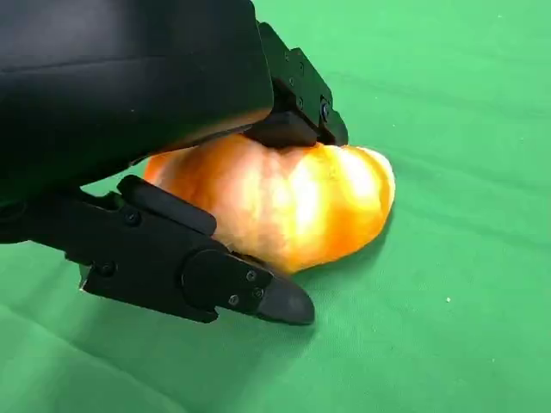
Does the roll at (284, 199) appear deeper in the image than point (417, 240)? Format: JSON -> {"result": false}
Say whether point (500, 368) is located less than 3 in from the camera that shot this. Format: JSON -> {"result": false}
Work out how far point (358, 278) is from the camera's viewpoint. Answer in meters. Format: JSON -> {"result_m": 0.156}
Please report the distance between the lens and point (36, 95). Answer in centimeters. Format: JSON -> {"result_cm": 5.4}
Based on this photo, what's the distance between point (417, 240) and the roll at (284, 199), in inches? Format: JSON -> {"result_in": 2.9}
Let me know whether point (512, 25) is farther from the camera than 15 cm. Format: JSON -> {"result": true}
